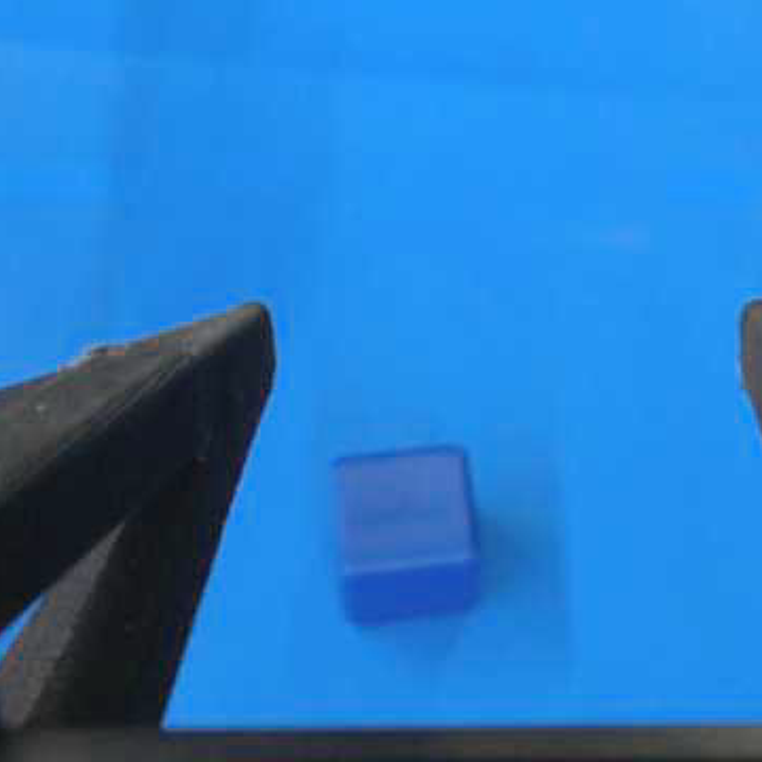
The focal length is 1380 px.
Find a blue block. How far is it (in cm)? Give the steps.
Location: (407, 502)
Endpoints: (397, 453), (415, 615)
Apparent size = √((415 − 397)² + (615 − 453)²) = 163 px
Actual size ≈ 5.0 cm
Distance from the camera = focal length × actual size / apparent size = 1380 × 5.0 / 163 = 42.3 cm
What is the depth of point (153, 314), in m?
0.47
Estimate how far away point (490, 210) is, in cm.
50.4
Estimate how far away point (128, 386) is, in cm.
11.7
